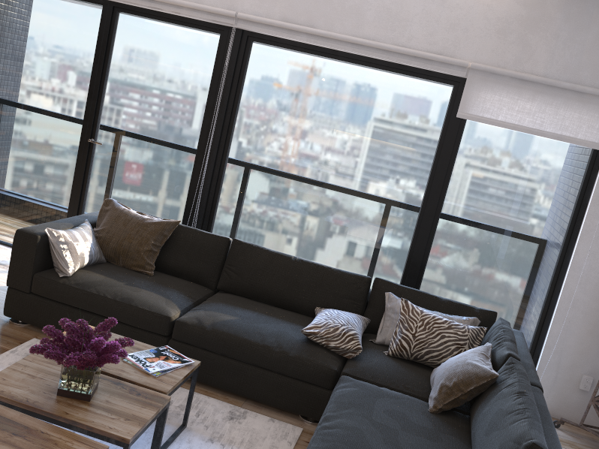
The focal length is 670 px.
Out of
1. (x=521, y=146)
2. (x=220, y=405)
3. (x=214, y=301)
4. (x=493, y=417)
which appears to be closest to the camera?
(x=493, y=417)

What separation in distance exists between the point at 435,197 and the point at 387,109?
69cm

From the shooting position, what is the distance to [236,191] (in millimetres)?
4894

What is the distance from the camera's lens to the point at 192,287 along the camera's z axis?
4262mm

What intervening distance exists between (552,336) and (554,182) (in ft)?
3.35

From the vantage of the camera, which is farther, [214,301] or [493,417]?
[214,301]

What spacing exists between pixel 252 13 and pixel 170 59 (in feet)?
2.38

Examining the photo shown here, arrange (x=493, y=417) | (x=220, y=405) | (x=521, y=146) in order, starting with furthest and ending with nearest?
(x=521, y=146) > (x=220, y=405) > (x=493, y=417)

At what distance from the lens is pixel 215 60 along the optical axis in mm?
4798

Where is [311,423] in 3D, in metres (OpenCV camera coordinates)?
(0.07, 1.08, 3.61)

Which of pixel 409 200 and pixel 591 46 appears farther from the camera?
pixel 409 200

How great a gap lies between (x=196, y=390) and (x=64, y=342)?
48.5 inches

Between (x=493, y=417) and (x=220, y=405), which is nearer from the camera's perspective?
(x=493, y=417)

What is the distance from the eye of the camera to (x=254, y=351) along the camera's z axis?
3615mm

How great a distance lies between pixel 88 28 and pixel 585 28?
11.4 ft

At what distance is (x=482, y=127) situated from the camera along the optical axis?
175 inches

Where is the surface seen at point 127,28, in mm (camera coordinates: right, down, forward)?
(-1278, -1450, 4915)

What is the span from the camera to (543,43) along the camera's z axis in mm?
4229

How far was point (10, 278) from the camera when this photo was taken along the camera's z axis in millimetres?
3901

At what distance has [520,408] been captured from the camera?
8.95 feet

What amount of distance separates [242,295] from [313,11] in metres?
1.97

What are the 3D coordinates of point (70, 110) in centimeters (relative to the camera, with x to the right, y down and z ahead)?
(-176, -87, 509)

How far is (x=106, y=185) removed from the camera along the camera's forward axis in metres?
5.12
